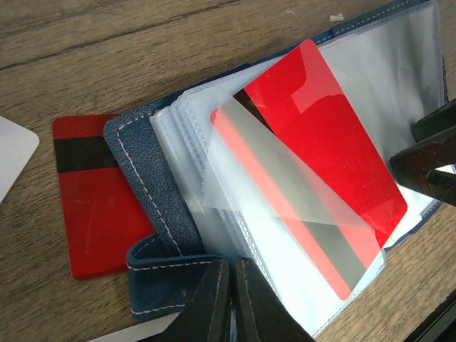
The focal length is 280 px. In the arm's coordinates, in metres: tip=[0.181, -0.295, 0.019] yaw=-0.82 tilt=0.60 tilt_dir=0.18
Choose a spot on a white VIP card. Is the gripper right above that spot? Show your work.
White VIP card: at (19, 142)
Going straight down, the gripper lands at: (232, 275)
Error right in the image ≈ -0.066 m
Error up in the image ≈ 0.044 m
Image right, in the arm's axes = (cos(yaw), sin(yaw)) = (cos(-0.82), sin(-0.82)) = (0.682, -0.731)
Image up, in the arm's axes = (-sin(yaw), cos(yaw)) = (0.731, 0.682)
Move = error right * image right + error up * image up = -0.066 * (0.682, -0.731) + 0.044 * (0.731, 0.682) = (-0.013, 0.078) m
Target = tip + move = (0.181, -0.295) + (-0.013, 0.078) = (0.168, -0.217) m
Distance to move = sqrt((-0.013)^2 + 0.078^2) = 0.079 m
Lined up (within 0.02 m)? 0.079 >= 0.02, so no
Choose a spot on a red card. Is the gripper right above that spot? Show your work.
Red card: at (105, 217)
Going straight down, the gripper lands at: (232, 275)
Error right in the image ≈ -0.041 m
Error up in the image ≈ 0.019 m
Image right, in the arm's axes = (cos(yaw), sin(yaw)) = (cos(-0.82), sin(-0.82)) = (0.682, -0.731)
Image up, in the arm's axes = (-sin(yaw), cos(yaw)) = (0.731, 0.682)
Move = error right * image right + error up * image up = -0.041 * (0.682, -0.731) + 0.019 * (0.731, 0.682) = (-0.014, 0.043) m
Target = tip + move = (0.181, -0.295) + (-0.014, 0.043) = (0.167, -0.252) m
Distance to move = sqrt((-0.014)^2 + 0.043^2) = 0.045 m
Lined up (within 0.02 m)? 0.045 >= 0.02, so no
